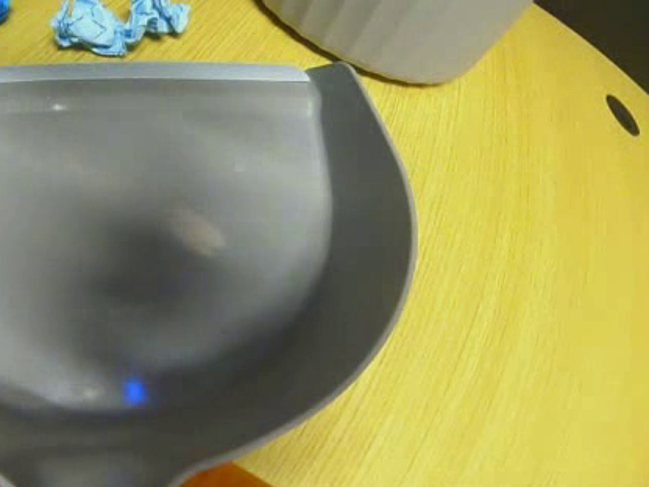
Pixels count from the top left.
(1) Along the viewing direction, how far away is pixel (106, 138)?
Solution: The camera is 15.2 centimetres from pixel (106, 138).
(2) pixel (156, 122) further from lens than pixel (390, 444)
Reply YES or NO.
Solution: NO
(3) How far back from the lens is pixel (353, 422)?
Solution: About 19.9 centimetres.
(4) Depth reading at pixel (130, 106)?
Solution: I'd say 15.6 centimetres.
(5) Give me the direct distance from pixel (106, 138) to pixel (353, 422).
Solution: Best guess: 15.9 centimetres.
(6) Judging by depth only, is pixel (92, 3) nearer to the viewer than pixel (267, 55)? Reply YES or NO.
Solution: YES
